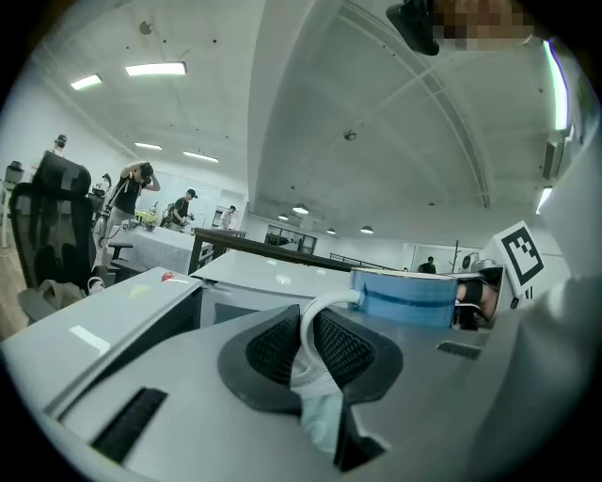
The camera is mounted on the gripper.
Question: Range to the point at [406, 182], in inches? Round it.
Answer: 124 inches.

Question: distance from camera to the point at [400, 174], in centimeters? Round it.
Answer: 297 centimeters.

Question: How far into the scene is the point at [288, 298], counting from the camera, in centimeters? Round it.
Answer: 18 centimeters.

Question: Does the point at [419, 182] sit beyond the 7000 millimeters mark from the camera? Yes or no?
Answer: No.

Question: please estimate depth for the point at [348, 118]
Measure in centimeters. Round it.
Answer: 204 centimeters.

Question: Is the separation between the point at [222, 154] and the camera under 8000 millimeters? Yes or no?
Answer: Yes.

